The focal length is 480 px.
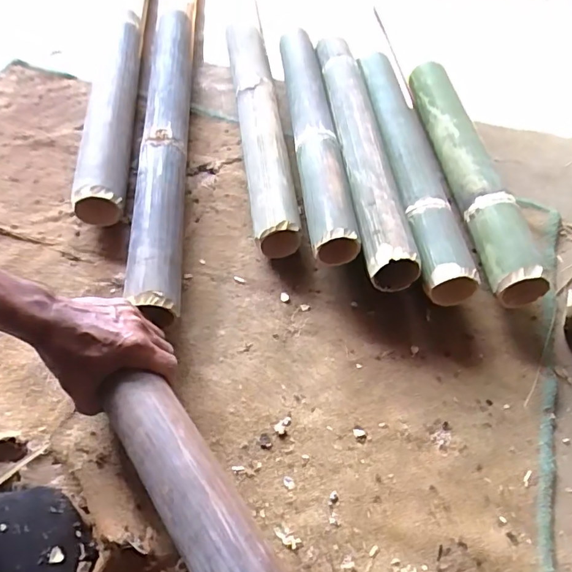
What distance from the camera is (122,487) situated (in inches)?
18.40

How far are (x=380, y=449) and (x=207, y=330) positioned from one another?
0.243 meters

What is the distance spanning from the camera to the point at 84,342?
457 millimetres

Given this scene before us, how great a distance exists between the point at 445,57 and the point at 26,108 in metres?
0.913

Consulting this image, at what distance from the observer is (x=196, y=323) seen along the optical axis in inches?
23.21

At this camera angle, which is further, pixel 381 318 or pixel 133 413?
pixel 381 318

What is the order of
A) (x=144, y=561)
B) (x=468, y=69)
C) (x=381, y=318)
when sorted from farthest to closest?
(x=468, y=69) → (x=381, y=318) → (x=144, y=561)

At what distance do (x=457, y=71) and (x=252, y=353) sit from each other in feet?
3.187

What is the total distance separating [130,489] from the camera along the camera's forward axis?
1.548ft

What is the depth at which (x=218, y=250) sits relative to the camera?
656 mm

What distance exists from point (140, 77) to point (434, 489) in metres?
0.767

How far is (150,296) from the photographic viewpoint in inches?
20.93

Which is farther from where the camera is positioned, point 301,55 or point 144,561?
point 301,55

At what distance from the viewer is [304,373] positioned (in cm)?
56.6

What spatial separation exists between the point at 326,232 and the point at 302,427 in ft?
0.737

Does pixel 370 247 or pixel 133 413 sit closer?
pixel 133 413

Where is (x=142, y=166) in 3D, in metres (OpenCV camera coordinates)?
(-0.194, -0.162, 0.651)

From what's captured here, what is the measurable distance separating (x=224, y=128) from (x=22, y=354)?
0.454 meters

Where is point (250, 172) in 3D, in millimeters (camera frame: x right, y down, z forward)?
(-50, -160, 678)

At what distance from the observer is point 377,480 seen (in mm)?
500

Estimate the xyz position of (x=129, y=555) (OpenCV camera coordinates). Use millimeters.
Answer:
(-142, 244, 435)

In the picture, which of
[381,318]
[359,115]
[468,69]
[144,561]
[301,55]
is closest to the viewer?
[144,561]

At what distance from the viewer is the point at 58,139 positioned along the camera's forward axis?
0.743m
